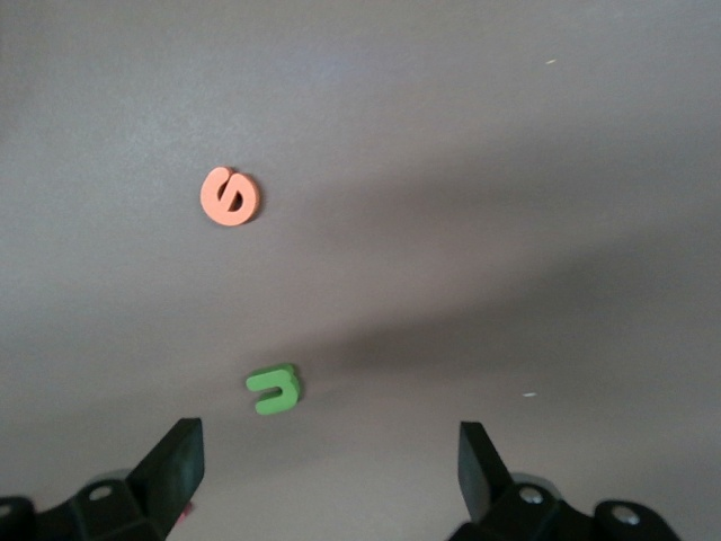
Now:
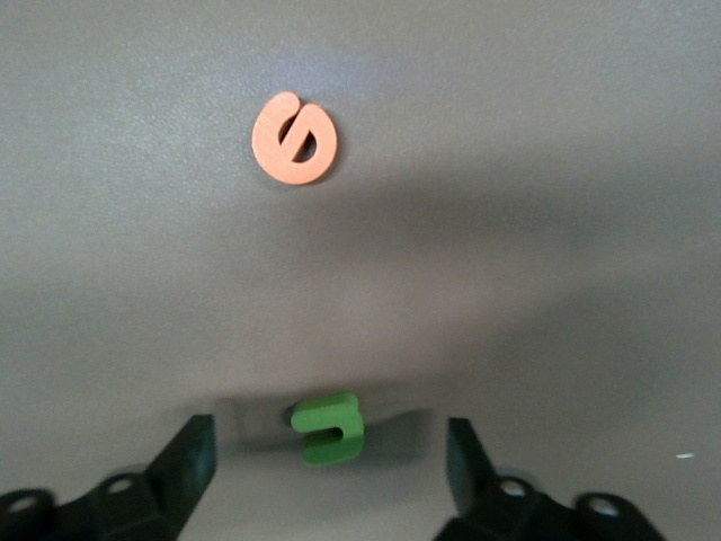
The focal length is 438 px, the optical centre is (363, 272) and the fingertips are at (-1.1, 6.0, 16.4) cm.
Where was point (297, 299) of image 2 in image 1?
[244, 300]
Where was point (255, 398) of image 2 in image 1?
[221, 369]
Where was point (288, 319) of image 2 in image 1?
[239, 314]
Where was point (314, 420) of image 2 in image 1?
[262, 382]
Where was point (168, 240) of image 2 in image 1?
[153, 266]
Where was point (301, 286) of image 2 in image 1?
[245, 292]
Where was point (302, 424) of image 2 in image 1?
[254, 385]
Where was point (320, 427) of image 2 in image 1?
[267, 386]
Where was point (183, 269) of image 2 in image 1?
[165, 285]
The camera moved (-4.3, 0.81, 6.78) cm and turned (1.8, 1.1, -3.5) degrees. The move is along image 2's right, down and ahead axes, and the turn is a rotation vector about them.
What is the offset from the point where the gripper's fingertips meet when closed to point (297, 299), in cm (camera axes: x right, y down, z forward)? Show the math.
In image 1: (244, 300)
Lens distortion: small
Without the rotation = (244, 300) rotated by (-1.8, -1.1, 3.5) degrees = (233, 306)
Shift in x = 233 - 297 = -64 px
Pixels from centre = 233 - 363 = -130 px
Depth = (focal length * move right - pixels from centre * move ahead) / shift = (438 * (-4.3) - (-130) * 6.78) / (-64) = (-1883.4 - (-881.4)) / (-64) = -1002 / (-64) = 15.7 cm
Right of the camera = (x - centre x) * depth / focal length = (297 - 363) * 15.7 / 438 = -2.4 cm
Down from the camera = (y - centre y) * depth / focal length = (299 - 272) * 15.7 / 438 = 1.0 cm
From the fingertips = (right, down, depth) - fingertips = (-2.4, 1.0, 15.7) - (-1.1, 6.0, 16.4) = (-1.3, -5.0, -0.7) cm
Between the fingers? no
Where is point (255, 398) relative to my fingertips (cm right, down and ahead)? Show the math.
In image 1: (221, 369)
Lens distortion: small
Without the rotation = (221, 369) rotated by (-1.8, -1.1, 3.5) degrees = (204, 375)
Shift in x = 204 - 255 = -51 px
Pixels from centre = 204 - 363 = -159 px
Depth = (focal length * move right - pixels from centre * move ahead) / shift = (438 * (-4.3) - (-159) * 6.78) / (-51) = (-1883.4 - (-1078.02)) / (-51) = -805.38 / (-51) = 15.8 cm
Right of the camera = (x - centre x) * depth / focal length = (255 - 363) * 15.8 / 438 = -3.9 cm
Down from the camera = (y - centre y) * depth / focal length = (398 - 272) * 15.8 / 438 = 4.5 cm
From the fingertips = (right, down, depth) - fingertips = (-3.9, 4.5, 15.8) - (-1.1, 6.0, 16.4) = (-2.8, -1.5, -0.6) cm
Between the fingers? maybe
